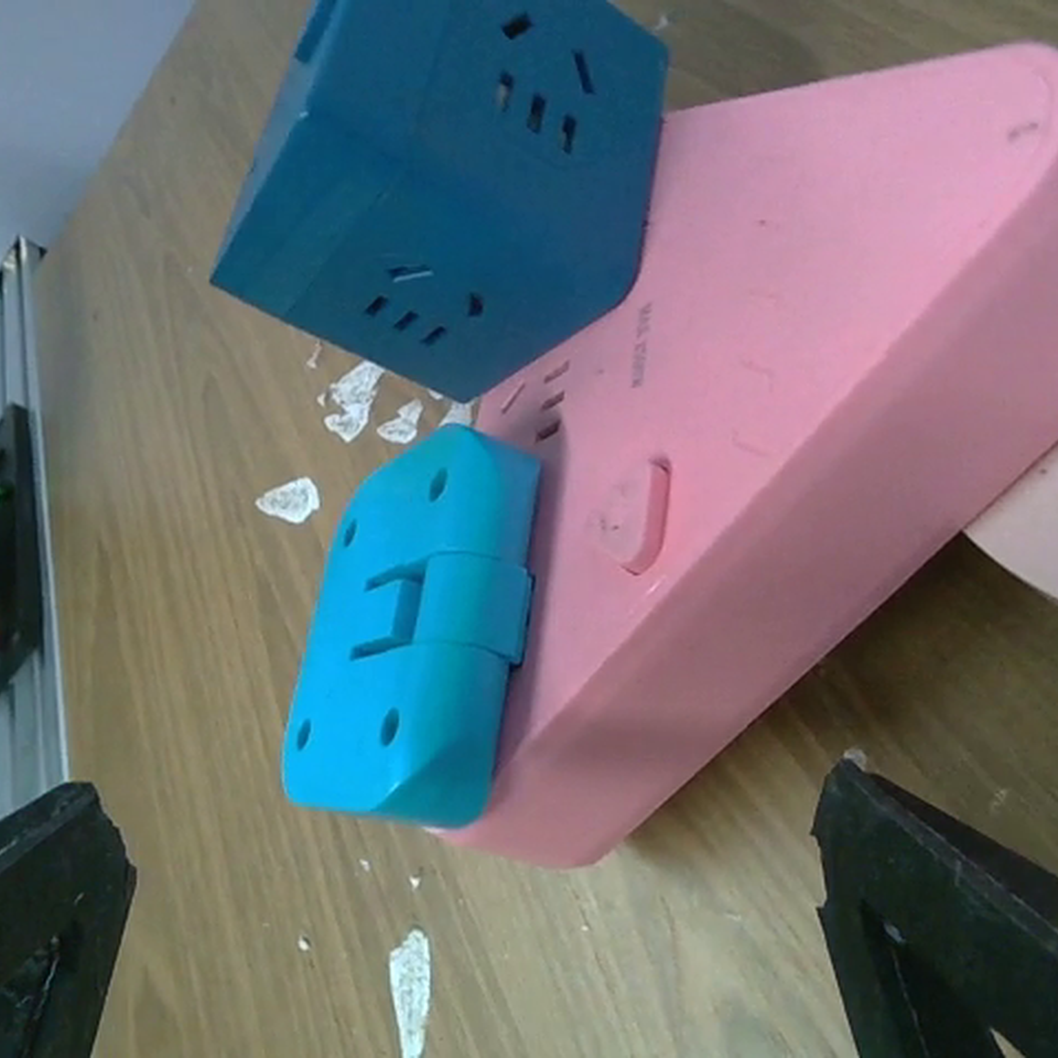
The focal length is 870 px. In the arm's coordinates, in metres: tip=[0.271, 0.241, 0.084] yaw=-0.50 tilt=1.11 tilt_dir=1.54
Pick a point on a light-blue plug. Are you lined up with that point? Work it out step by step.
Light-blue plug: pixel (411, 640)
Going straight down, the gripper lands at: (767, 871)
Gap right in the image ≈ -0.027 m
Gap up in the image ≈ 0.033 m
Image right, in the arm's axes = (cos(yaw), sin(yaw)) = (cos(-0.50), sin(-0.50)) = (0.878, -0.479)
Image up, in the arm's axes = (-sin(yaw), cos(yaw)) = (0.479, 0.878)
Move = gap right × image right + gap up × image up = -0.027 × (0.878, -0.479) + 0.033 × (0.479, 0.878) = (-0.008, 0.042) m
Goal = tip + move = (0.271, 0.241) + (-0.008, 0.042) = (0.263, 0.283) m
Length of the move = √((-0.008)² + 0.042²) = 0.043 m
Lined up (within 0.02 m)? 0.043 ≥ 0.02, so no
